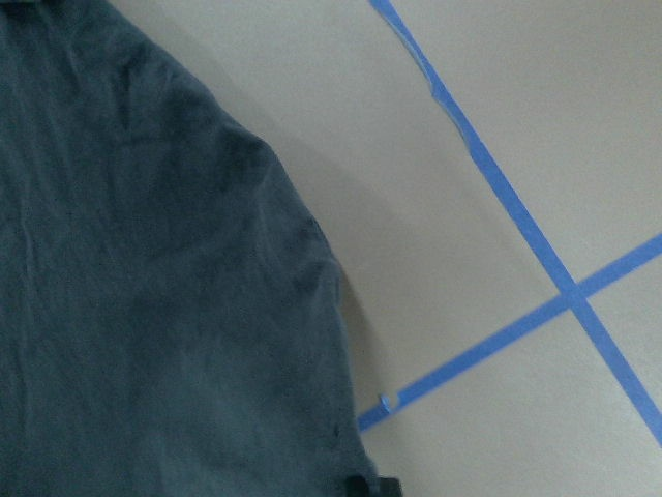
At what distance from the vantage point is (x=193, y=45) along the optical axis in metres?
0.303

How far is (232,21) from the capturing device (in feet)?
0.981

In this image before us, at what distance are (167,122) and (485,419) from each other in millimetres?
259

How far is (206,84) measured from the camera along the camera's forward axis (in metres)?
0.302

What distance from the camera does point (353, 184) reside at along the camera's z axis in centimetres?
29.2

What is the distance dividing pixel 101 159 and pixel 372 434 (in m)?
0.236

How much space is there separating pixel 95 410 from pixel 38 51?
224 millimetres

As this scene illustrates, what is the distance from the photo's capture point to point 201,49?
302 mm

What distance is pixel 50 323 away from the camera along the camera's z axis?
288 millimetres

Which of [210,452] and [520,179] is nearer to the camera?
[210,452]

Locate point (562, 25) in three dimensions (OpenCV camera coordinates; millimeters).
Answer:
(131, -126, 272)

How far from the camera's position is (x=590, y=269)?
275mm

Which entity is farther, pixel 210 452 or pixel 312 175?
pixel 312 175

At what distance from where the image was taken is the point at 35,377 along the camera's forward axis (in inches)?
11.34

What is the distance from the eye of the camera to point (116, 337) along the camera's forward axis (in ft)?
0.941

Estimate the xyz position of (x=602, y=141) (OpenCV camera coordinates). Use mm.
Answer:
(154, -60, 271)

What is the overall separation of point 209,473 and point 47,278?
0.499 ft

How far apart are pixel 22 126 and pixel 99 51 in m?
0.067

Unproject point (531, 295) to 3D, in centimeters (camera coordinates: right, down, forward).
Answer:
(11.6, 2.8, 28.0)

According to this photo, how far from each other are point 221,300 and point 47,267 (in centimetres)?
11.3
